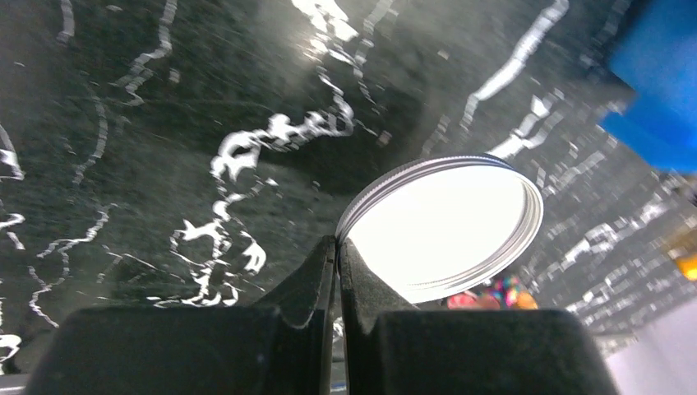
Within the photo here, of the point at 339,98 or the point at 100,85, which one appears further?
the point at 339,98

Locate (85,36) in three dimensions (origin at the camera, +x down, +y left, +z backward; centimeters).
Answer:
(-5.0, 7.8, -10.6)

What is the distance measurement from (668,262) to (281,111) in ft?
1.739

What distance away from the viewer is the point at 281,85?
135mm

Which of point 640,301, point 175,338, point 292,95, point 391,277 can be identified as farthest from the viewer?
point 640,301

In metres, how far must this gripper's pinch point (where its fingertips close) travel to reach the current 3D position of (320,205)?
0.043

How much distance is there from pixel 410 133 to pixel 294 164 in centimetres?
5.7

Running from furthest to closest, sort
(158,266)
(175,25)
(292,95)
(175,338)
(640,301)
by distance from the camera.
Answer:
(640,301) > (158,266) > (292,95) > (175,25) > (175,338)

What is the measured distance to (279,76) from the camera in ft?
0.433

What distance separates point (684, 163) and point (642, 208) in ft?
0.664

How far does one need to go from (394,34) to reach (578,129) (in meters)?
0.137

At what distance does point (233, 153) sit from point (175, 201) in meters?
0.037

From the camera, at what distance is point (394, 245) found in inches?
5.88

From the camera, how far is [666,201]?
0.305 meters

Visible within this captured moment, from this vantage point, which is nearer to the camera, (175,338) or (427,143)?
(175,338)

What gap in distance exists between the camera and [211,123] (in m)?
0.138

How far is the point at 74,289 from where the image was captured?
0.601 feet

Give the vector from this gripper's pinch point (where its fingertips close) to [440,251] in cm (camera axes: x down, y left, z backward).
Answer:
(0.5, -4.6, -1.0)

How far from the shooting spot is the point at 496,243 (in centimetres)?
16.0

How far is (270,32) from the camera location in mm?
120

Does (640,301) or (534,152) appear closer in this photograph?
(534,152)

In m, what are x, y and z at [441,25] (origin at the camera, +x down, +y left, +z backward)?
(-0.067, -0.038, -0.135)

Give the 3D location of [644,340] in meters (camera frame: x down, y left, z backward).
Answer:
(0.286, -0.622, -0.720)

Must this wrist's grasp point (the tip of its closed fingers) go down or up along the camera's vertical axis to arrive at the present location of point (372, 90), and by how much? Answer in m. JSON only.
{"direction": "up", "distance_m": 0.063}

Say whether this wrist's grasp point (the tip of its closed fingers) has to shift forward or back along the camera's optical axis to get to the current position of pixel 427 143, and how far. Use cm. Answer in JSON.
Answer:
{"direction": "forward", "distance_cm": 2.8}

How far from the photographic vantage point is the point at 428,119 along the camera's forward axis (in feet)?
0.546
